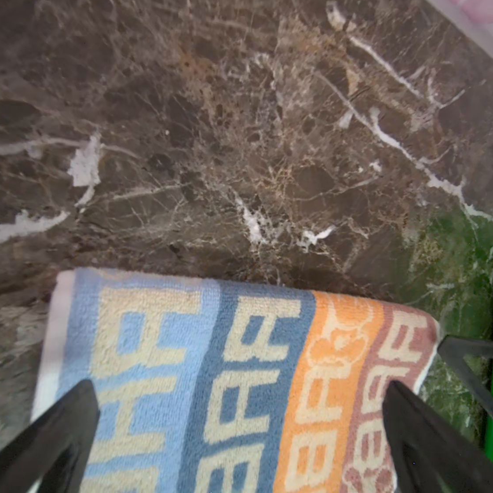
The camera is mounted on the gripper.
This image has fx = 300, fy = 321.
The along-axis distance from the fingertips to the towel at [240, 376] works out to 4.5cm.
The side-to-side move that centers the gripper on the towel at [240, 376] is 0.3cm right.
